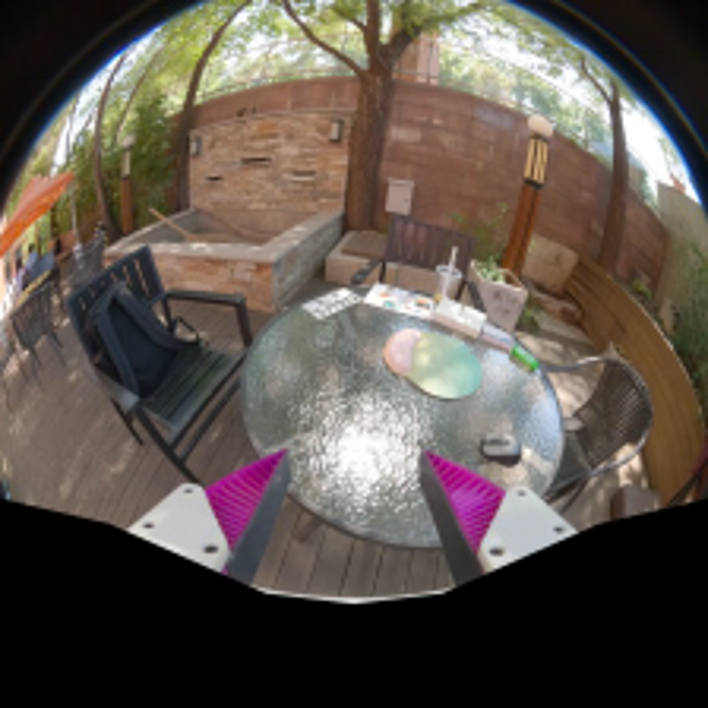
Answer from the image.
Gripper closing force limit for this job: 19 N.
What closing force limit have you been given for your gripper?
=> 19 N
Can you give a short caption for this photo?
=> Gripper facing a patio table outdoors
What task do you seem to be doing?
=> Unclear; perhaps handling items on a tabletop
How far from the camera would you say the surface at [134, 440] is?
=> In this image, the depth of the surface at [134, 440] is roughly 1.00 m.
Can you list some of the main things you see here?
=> Table, chairs, backpack, drink cup, two coloured discs, planter, trees, lamp post, brick wall
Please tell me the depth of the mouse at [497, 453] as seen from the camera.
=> Judging by eye, the mouse at [497, 453] is 0.44 m from the camera.
